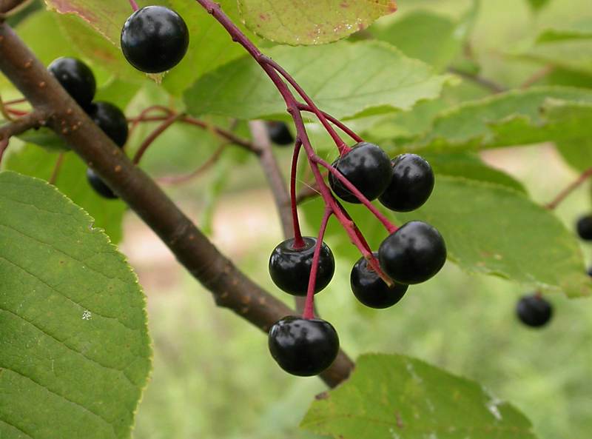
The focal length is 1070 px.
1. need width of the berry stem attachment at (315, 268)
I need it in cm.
0.1 cm
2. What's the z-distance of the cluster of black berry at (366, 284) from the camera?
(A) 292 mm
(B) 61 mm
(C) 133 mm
C
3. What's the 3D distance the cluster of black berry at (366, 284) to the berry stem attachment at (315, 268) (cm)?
0.7 cm
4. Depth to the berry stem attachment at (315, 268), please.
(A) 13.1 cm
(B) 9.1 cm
A
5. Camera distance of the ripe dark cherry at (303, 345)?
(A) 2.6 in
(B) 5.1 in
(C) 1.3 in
B
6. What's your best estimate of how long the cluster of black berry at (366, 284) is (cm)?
3.1 cm
